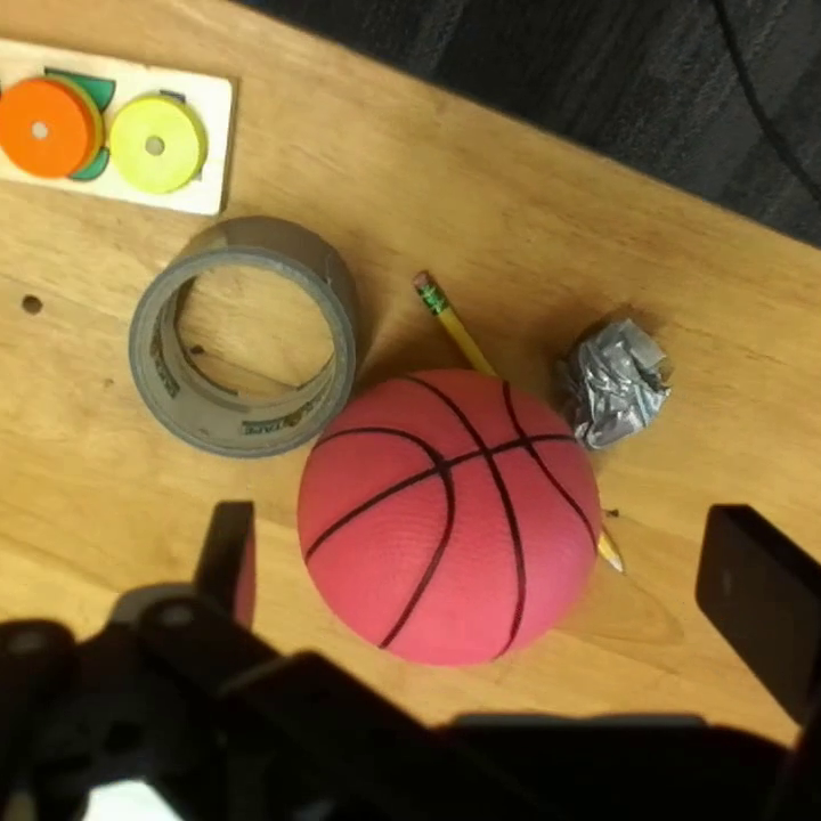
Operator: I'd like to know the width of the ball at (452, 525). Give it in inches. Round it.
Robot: 4 inches
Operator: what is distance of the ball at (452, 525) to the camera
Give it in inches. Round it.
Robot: 11 inches
